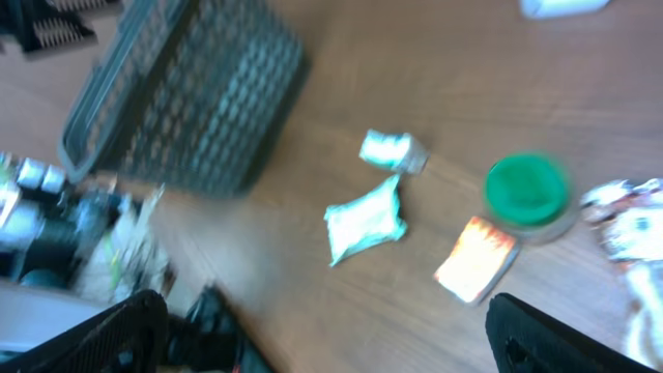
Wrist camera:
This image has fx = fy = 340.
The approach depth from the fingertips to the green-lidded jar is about 18.7 cm.
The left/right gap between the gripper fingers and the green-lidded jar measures 17.0 cm to the right.
